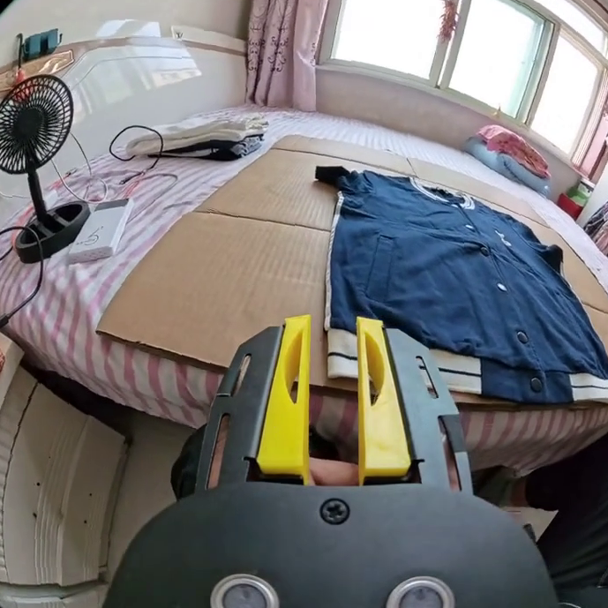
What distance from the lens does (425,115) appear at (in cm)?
185.7

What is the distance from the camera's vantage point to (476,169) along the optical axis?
1.37 m

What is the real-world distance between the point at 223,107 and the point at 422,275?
2194 millimetres

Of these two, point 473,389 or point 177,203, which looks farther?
point 177,203

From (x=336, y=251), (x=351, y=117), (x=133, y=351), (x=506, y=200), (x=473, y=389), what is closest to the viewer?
(x=473, y=389)

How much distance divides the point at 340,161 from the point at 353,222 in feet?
1.71

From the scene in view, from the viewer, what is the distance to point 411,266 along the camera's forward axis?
39.7cm

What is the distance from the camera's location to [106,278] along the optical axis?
35.4 cm

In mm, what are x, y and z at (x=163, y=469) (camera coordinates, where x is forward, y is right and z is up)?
(679, -512, -571)

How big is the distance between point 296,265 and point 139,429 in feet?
2.95

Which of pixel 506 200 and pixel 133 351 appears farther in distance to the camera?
pixel 506 200

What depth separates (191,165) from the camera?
736mm

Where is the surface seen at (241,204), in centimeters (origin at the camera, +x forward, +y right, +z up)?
(51.9, -14.0, 22.0)

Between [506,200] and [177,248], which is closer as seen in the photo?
[177,248]

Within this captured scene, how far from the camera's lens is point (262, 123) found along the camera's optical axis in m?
0.87

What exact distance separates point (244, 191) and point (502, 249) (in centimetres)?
67.6

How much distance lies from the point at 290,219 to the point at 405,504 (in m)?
0.50

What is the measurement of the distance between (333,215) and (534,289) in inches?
19.59

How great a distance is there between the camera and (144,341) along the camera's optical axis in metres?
0.28

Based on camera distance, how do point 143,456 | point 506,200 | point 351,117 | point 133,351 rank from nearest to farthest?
point 133,351, point 143,456, point 506,200, point 351,117

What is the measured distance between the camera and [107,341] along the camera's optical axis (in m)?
0.29

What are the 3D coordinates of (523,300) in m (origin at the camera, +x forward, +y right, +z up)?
(0.381, 0.445, 0.014)

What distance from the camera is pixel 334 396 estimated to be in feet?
0.92
